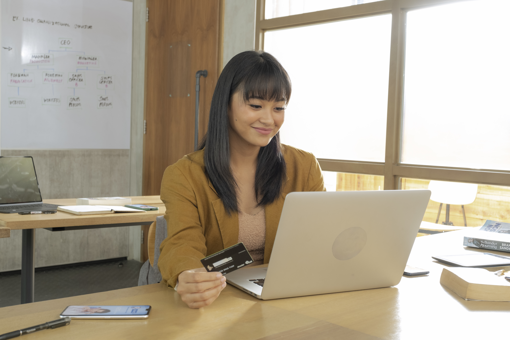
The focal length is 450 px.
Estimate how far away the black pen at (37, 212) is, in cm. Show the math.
Edge pixels: (18, 213), (56, 211)
Actual size across the view: about 17.9 cm
Apparent size = sqrt((56 - 18)^2 + (213 - 211)^2) = 38 px
Depth = focal length * actual size / apparent size = 450 * 17.9 / 38 = 212.0 cm
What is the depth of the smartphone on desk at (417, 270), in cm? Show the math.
Edge pixels: (405, 267), (429, 273)
Actual size across the view: about 6.9 cm
Apparent size = sqrt((429 - 405)^2 + (273 - 267)^2) = 25 px
Depth = focal length * actual size / apparent size = 450 * 6.9 / 25 = 124.2 cm
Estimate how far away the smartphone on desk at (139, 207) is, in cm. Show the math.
Edge pixels: (126, 204), (156, 210)
Actual size across the view: about 16.8 cm
Apparent size = sqrt((156 - 126)^2 + (210 - 204)^2) = 31 px
Depth = focal length * actual size / apparent size = 450 * 16.8 / 31 = 243.9 cm
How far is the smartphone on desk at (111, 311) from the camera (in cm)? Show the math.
Edge pixels: (61, 312), (149, 311)
Actual size across the view: about 17.3 cm
Apparent size = sqrt((149 - 61)^2 + (312 - 311)^2) = 88 px
Depth = focal length * actual size / apparent size = 450 * 17.3 / 88 = 88.5 cm
